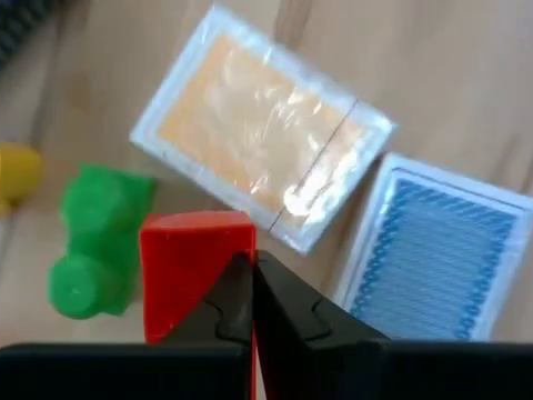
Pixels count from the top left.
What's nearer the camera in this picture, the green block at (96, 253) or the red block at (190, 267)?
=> the red block
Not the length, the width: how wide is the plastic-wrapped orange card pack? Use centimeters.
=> 9.2 cm
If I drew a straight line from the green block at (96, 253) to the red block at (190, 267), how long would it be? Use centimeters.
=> 5.8 cm
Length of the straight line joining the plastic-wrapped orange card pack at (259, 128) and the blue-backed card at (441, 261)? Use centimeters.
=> 9.4 cm
